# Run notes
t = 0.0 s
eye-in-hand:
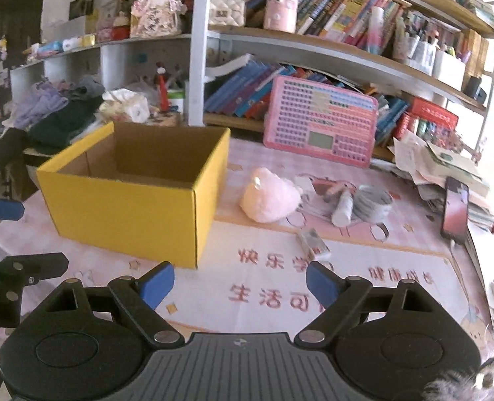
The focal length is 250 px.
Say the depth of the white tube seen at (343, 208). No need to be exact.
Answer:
41 cm.
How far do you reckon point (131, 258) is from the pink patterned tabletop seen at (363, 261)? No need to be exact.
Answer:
34 cm.
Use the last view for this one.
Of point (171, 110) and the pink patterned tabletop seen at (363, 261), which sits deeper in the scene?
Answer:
Point (171, 110).
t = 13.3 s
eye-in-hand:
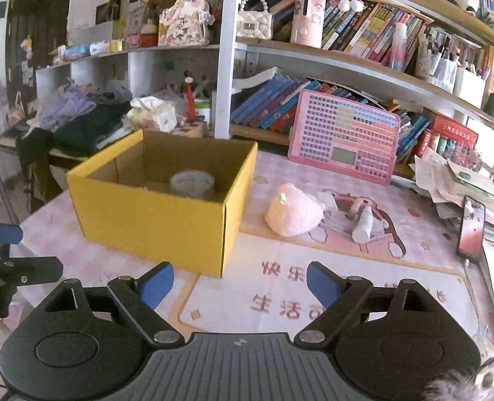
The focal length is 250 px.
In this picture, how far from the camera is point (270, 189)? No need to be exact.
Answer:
54 cm.
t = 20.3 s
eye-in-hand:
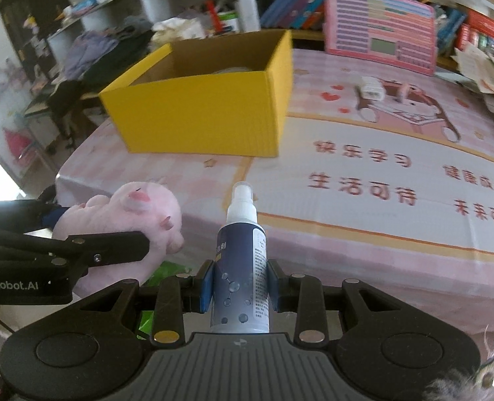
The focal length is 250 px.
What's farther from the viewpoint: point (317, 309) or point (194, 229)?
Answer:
Point (194, 229).
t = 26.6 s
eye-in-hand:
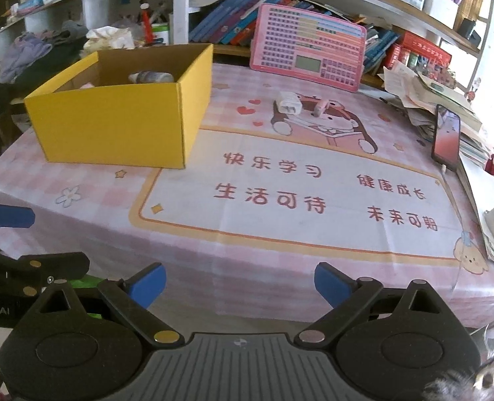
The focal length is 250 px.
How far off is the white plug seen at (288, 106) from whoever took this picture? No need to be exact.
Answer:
44 cm.
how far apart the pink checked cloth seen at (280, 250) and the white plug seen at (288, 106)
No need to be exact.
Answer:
30 cm.
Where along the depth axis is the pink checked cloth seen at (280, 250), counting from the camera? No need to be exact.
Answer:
25 cm.
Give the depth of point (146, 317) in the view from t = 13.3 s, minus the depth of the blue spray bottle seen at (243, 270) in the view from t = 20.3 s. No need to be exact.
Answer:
-6 cm.
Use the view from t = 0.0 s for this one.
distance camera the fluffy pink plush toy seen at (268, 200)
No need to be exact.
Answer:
36 cm.
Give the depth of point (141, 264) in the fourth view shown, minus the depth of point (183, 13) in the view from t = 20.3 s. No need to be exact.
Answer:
-37 cm.
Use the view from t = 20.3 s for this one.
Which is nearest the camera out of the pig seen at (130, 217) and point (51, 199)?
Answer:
The pig seen at (130, 217).
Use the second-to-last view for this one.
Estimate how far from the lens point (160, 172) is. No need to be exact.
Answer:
33 cm.
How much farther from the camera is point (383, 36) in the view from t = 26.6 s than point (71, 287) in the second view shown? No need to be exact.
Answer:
49 cm.
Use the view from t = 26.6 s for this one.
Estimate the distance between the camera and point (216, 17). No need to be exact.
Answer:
60 cm.
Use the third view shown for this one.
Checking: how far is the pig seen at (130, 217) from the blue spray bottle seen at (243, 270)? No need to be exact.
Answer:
7 cm.
